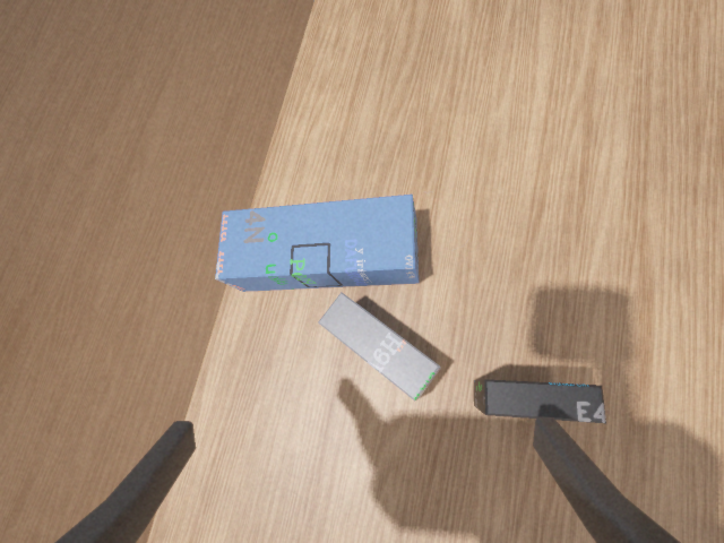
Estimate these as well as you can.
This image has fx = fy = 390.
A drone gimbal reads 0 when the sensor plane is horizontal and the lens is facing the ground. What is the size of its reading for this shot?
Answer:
about 20°
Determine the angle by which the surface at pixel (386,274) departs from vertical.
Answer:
about 1°
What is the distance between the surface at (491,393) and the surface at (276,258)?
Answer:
about 12.2 cm
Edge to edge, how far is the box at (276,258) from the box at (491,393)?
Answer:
about 5.8 cm
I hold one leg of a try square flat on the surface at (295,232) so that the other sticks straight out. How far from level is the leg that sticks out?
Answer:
about 90°
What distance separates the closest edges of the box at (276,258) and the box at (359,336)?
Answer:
about 0.9 cm
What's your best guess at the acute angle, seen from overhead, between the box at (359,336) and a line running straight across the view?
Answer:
about 38°
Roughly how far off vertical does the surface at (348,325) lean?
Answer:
about 90°
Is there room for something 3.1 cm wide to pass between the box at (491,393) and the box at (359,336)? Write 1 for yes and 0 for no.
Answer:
0
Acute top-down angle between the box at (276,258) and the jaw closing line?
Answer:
about 1°
